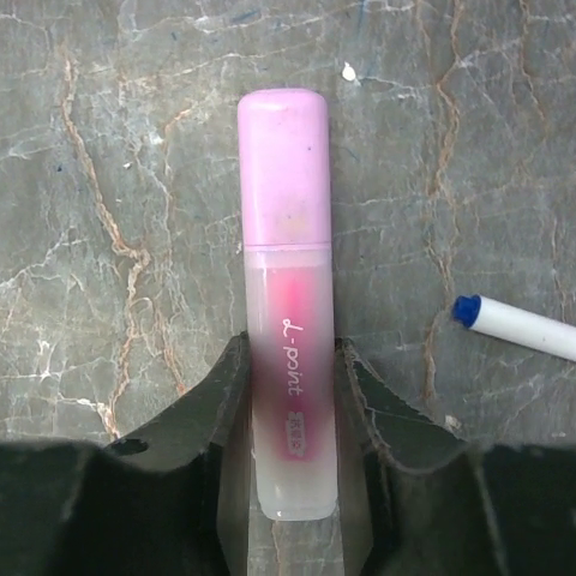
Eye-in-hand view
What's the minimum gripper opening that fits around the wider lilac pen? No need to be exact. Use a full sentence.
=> The real width of the wider lilac pen is roughly 23 millimetres.
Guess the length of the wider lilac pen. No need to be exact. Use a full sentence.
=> The estimate for the length of the wider lilac pen is 116 millimetres.
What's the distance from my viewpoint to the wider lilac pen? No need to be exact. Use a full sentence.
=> The distance from the camera to the wider lilac pen comes out to 130 millimetres.
